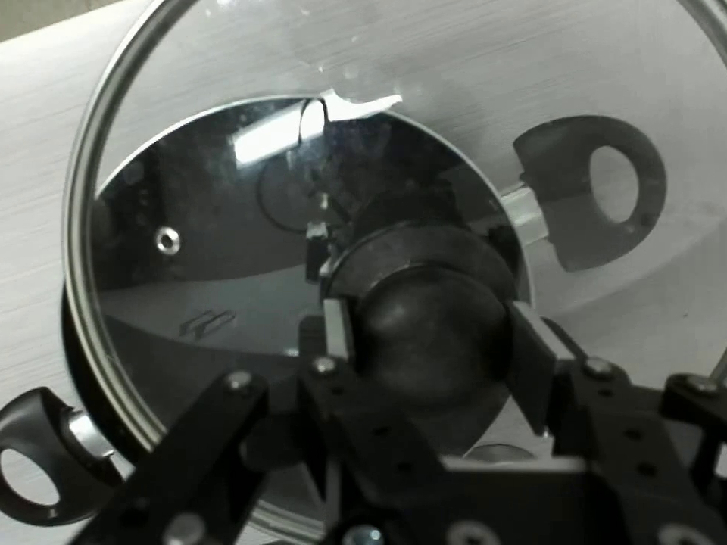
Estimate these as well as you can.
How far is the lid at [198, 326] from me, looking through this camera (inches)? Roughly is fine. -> Somewhere near 9 in.
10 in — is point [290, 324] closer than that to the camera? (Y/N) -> Y
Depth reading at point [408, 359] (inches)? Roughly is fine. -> I'd say 6 in.
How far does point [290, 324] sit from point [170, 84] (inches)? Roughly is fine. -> roughly 8 in
